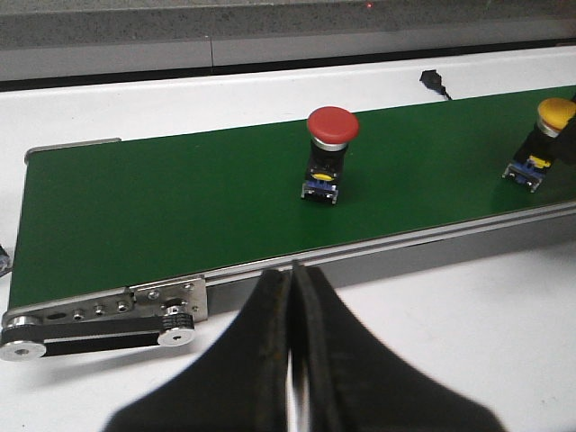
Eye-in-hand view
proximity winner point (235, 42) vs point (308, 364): point (308, 364)
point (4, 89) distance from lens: 533mm
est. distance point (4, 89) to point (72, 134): 125mm
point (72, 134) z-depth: 492mm
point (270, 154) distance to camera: 399mm
